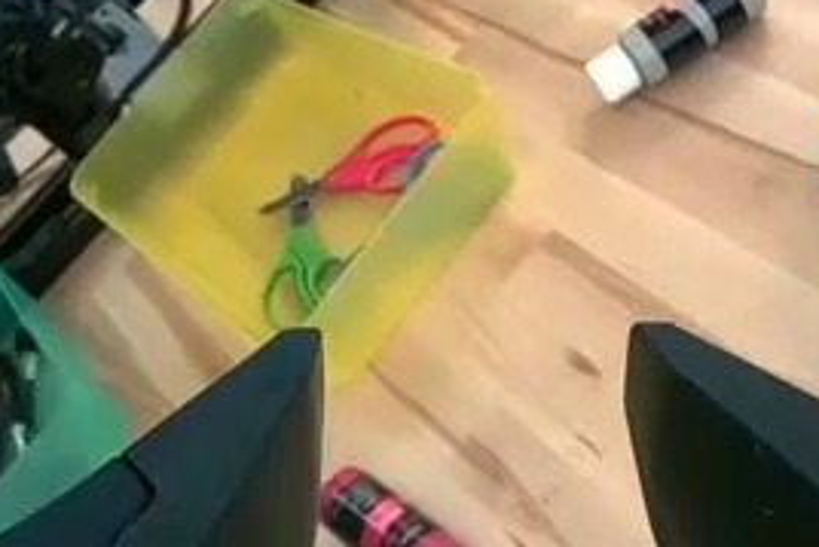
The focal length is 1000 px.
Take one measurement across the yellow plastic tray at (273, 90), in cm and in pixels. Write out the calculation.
Physical size ≈ 20.4 cm
Opposite edges: (198, 295), (400, 46)
Size in pixels = √((400 − 198)² + (295 − 46)²) = 321 px
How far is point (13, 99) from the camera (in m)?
0.625
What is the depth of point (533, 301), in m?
0.519
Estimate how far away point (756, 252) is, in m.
0.473
